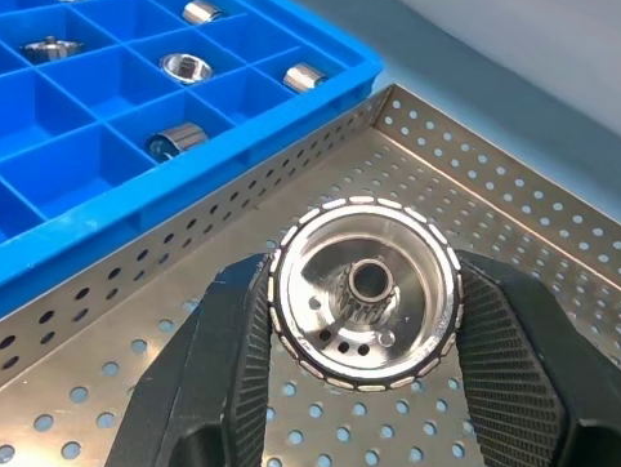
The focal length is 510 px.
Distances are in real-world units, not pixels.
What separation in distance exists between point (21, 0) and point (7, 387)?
27.9 cm

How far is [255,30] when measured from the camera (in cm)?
39.2

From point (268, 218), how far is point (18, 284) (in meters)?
0.148

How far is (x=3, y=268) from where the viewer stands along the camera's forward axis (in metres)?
0.173

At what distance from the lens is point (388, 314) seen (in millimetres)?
92

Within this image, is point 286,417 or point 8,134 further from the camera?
point 8,134

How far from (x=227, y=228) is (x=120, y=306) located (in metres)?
0.076

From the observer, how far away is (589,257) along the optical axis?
0.363m

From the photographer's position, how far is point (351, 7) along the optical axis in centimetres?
63.2

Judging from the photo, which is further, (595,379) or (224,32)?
(224,32)

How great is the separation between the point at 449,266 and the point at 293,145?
216 mm

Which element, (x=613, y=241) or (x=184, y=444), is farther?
(x=613, y=241)

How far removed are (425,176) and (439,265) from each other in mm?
300

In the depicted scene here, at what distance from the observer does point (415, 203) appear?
1.167 ft

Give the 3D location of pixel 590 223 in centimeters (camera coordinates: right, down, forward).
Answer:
(19.3, -0.7, 35.2)

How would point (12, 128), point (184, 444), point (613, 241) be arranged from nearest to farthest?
point (184, 444)
point (12, 128)
point (613, 241)

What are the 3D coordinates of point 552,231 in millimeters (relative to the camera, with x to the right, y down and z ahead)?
(173, -2, 367)

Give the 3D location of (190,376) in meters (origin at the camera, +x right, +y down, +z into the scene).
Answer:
(-0.015, 0.018, 0.064)

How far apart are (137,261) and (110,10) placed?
220 millimetres

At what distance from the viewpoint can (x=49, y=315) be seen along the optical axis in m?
0.194

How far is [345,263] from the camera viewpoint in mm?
95

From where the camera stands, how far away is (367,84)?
1.130 feet

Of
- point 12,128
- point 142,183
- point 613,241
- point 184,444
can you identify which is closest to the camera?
point 184,444
